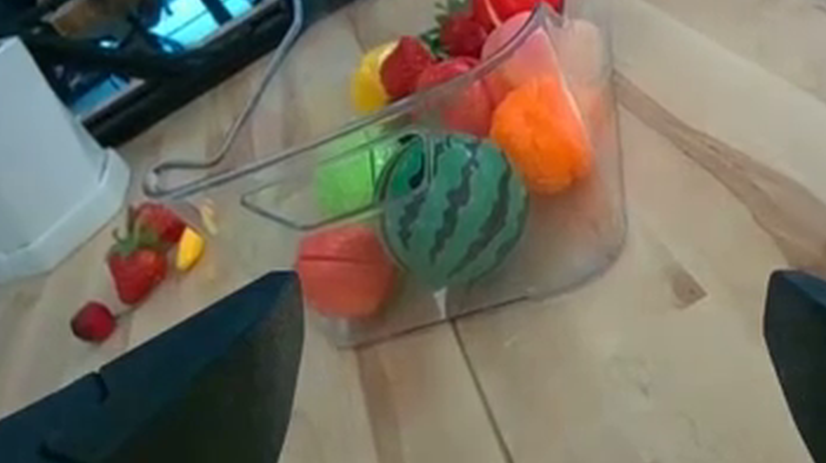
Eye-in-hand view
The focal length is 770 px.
**Question:** Given the gripper's current pointing direction, how far ahead of the fingertips is the striped watermelon?
**Answer:** For the fingertips to be even with the striped watermelon, the arm must advance 0.17 m.

**Question:** If the end effector travels 0.09 m straight along where it's pointed, does it stop short of the produce near 349,273? (yes/no)
**Answer:** yes

**Question:** Looking at the image, does the produce near 349,273 sit to the right of the end effector? (yes/no)
**Answer:** no

**Question:** Tell me if the tool tip is pointed at the striped watermelon with no more than 0.044 m of miss. (yes/no)
**Answer:** no

